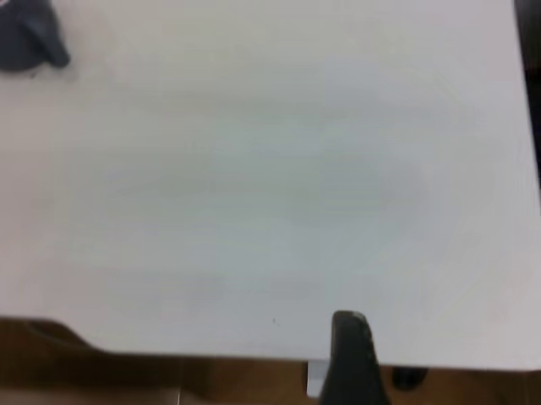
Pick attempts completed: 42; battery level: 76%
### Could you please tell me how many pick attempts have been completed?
42 pick attempts

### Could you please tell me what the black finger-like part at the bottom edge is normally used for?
Gripping objects

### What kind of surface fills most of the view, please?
A white tabletop

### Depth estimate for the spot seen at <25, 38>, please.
Its depth is about 19.4 inches.

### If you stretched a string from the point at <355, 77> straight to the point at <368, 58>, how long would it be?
Roughly 1.1 inches.

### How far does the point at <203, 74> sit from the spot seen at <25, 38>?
I'd say 6.7 inches.

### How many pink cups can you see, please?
There are no pink cups in view.

